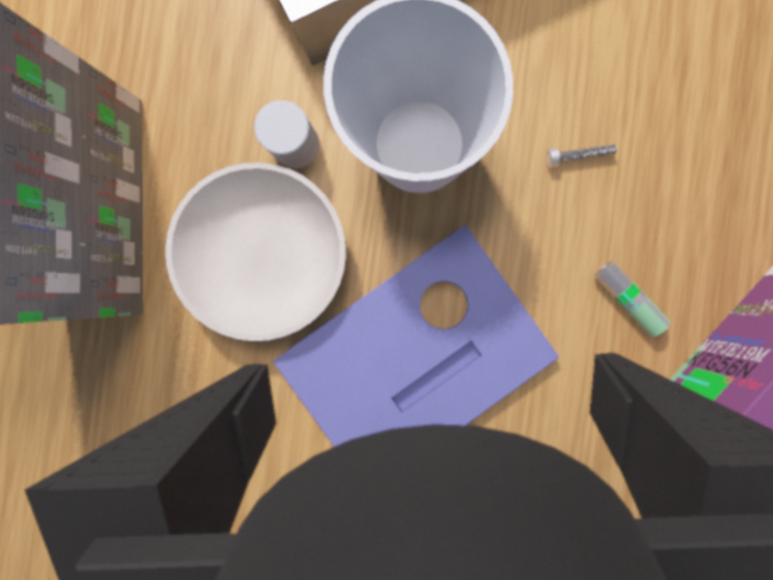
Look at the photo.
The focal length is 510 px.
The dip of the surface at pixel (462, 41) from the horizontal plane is 82 deg.
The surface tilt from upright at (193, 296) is 30 deg.
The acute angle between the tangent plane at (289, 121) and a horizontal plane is 0 deg.
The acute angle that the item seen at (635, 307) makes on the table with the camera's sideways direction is 47 deg.
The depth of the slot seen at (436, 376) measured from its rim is 0.7 cm.
